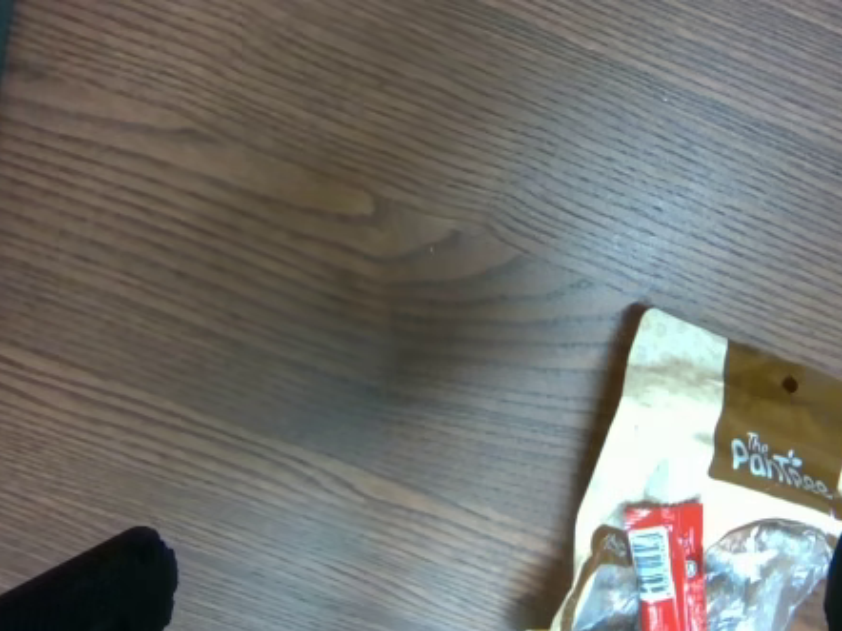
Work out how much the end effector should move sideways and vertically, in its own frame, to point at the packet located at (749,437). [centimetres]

11.2cm right, then 8.0cm down

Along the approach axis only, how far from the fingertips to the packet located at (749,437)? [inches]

about 5.9in

